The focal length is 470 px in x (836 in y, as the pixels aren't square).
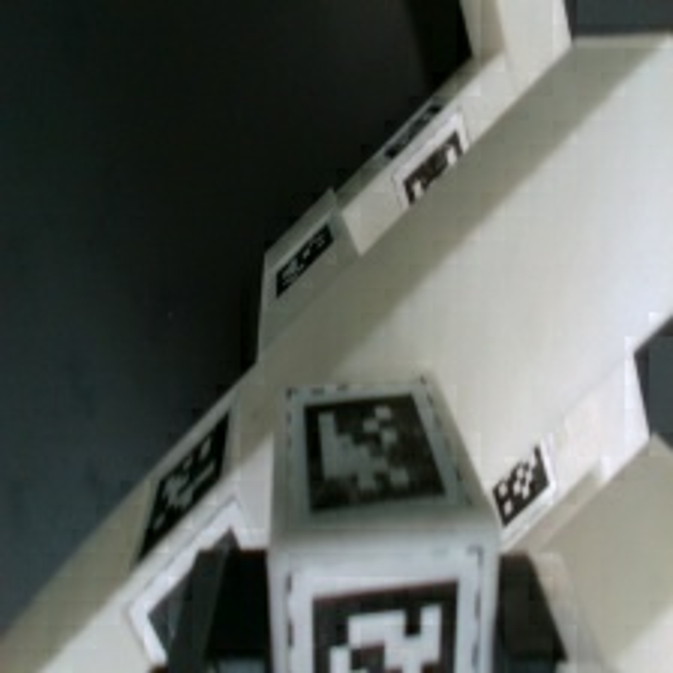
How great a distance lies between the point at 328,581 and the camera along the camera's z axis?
62 mm

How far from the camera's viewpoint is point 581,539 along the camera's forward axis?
0.140 metres

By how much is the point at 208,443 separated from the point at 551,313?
0.256 feet

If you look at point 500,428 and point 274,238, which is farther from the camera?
point 274,238

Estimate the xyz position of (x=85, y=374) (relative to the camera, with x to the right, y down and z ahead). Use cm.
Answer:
(-10.0, 0.9, 18.6)

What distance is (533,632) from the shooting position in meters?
0.067

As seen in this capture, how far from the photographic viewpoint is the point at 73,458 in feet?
0.626

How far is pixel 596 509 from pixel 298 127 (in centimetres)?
12.4

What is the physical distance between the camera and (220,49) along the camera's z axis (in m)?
0.173

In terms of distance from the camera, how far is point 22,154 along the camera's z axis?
17.1 cm

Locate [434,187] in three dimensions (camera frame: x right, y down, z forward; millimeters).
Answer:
(23, -20, 117)

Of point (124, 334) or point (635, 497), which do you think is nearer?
point (635, 497)

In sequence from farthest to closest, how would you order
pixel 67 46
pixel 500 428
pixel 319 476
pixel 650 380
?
pixel 650 380
pixel 67 46
pixel 500 428
pixel 319 476

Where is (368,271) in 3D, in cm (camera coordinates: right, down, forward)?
(0.6, -0.8, 11.2)

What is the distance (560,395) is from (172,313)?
0.142 metres

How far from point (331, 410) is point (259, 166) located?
0.113 meters

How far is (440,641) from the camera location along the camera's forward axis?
0.065 m

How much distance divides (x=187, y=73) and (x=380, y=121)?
72mm

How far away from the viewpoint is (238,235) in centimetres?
18.5

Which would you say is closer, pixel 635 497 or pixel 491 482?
pixel 491 482

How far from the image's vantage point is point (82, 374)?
186 millimetres

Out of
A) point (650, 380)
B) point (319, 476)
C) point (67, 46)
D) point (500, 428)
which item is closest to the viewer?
point (319, 476)
